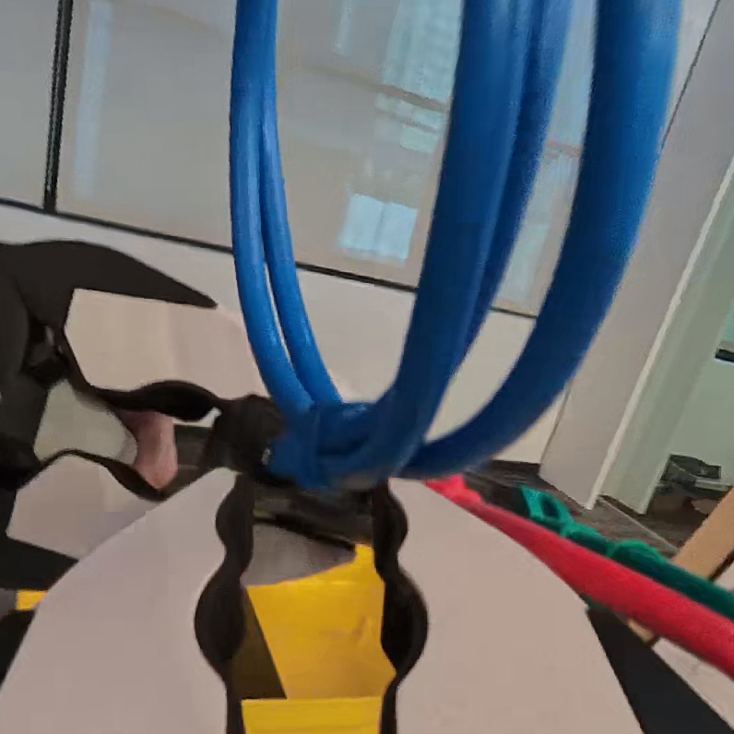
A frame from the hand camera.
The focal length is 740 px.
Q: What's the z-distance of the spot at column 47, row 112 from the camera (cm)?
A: Approximately 267.6 cm.
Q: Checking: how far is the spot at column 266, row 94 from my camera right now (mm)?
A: That's 160 mm.
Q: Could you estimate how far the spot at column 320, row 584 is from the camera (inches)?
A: It's 23.5 in away.
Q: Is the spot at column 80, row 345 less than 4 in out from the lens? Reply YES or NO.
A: NO
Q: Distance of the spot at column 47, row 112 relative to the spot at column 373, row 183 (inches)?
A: About 48.6 in apart.
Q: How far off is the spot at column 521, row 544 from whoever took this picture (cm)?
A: Looks like 11.2 cm.
